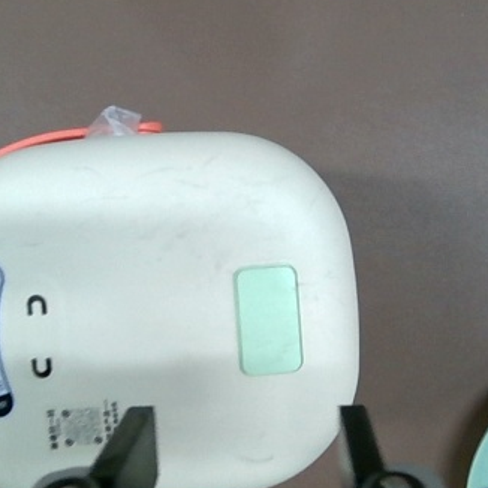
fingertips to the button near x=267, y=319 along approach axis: 83mm
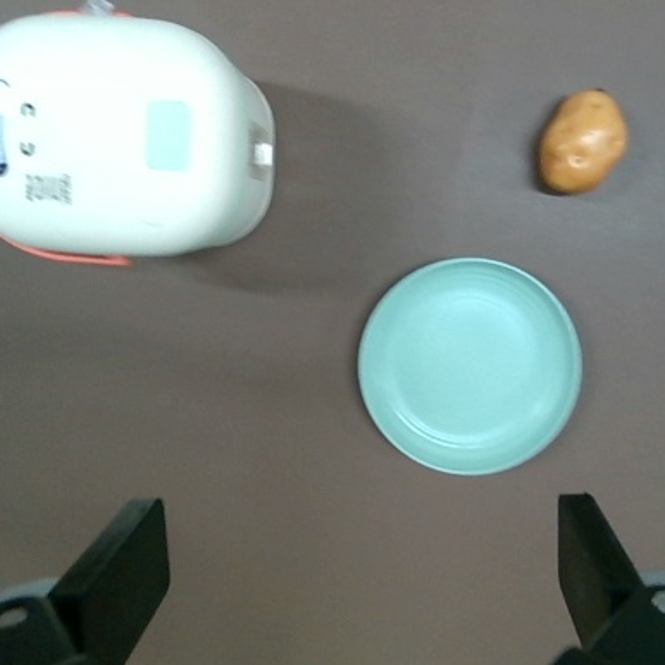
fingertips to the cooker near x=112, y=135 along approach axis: 294mm
